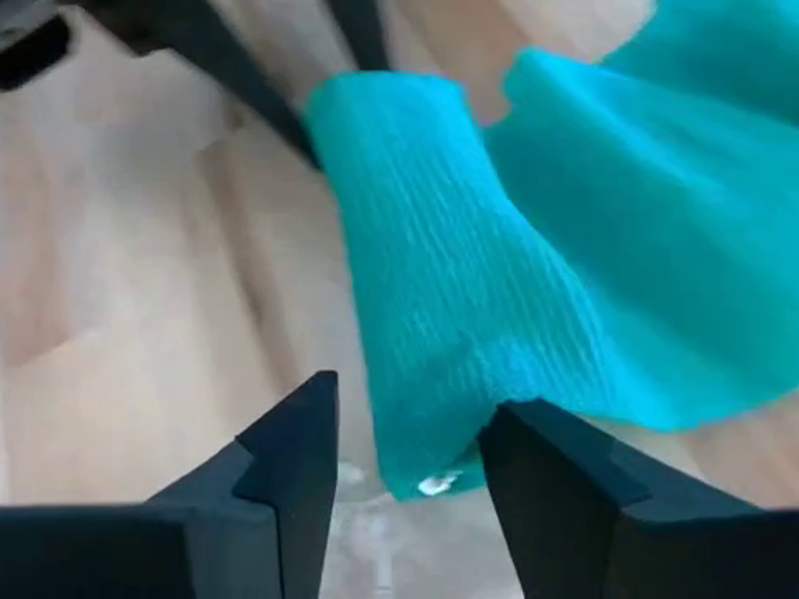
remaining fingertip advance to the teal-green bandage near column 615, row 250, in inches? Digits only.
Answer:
1.2
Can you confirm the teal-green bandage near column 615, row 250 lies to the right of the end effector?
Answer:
yes
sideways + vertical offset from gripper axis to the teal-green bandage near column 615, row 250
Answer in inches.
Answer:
right 2.0, up 0.8
